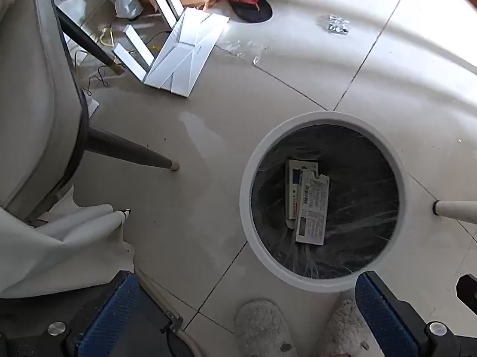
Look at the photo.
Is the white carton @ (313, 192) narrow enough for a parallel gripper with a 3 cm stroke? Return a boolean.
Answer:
False
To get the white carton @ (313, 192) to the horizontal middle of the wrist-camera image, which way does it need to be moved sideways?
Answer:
Left
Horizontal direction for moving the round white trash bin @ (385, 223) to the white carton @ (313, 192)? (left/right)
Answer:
Left
